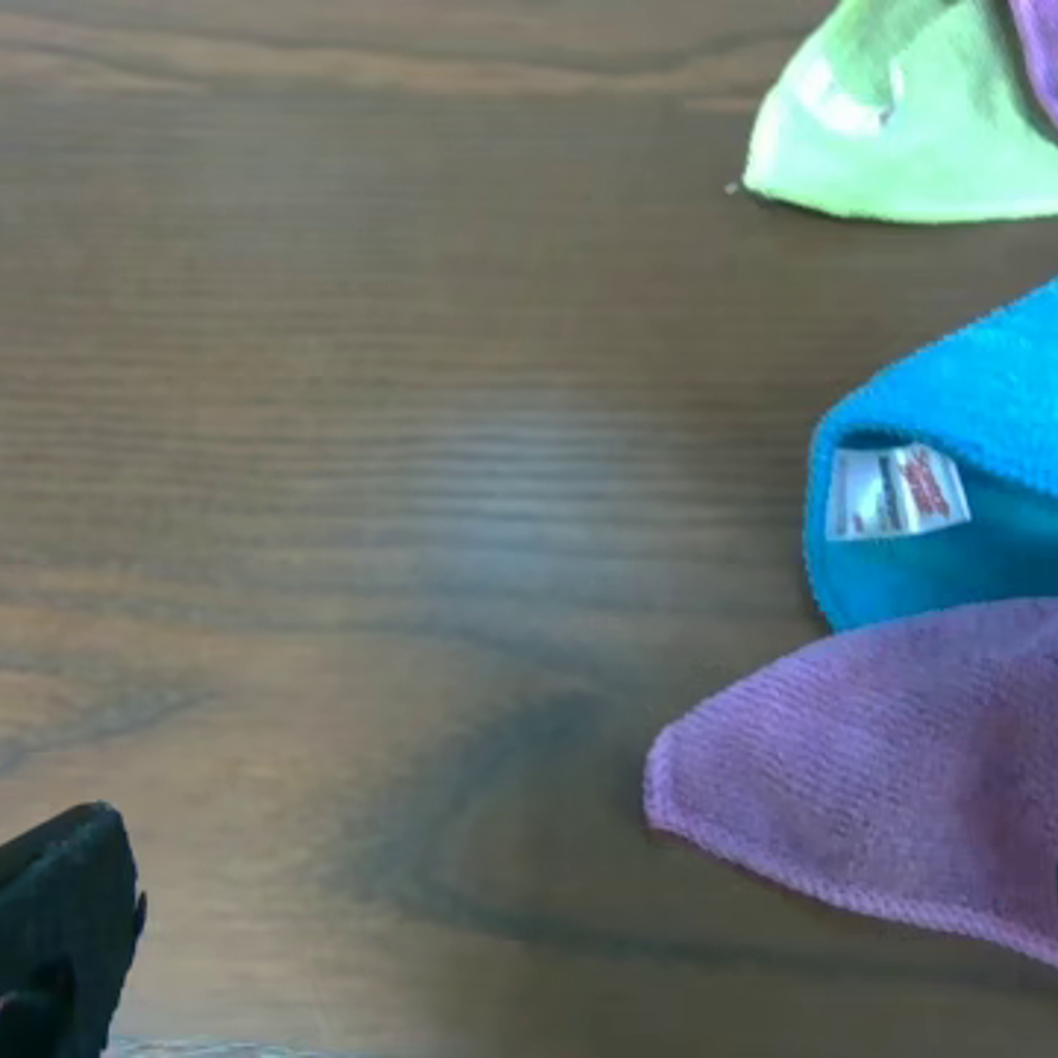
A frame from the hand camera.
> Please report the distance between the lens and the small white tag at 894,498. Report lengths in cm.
21.2 centimetres
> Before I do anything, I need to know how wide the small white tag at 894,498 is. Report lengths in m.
0.027 metres
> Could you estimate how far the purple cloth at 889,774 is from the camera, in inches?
6.6 inches
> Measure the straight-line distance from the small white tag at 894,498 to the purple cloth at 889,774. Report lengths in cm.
6.9 centimetres
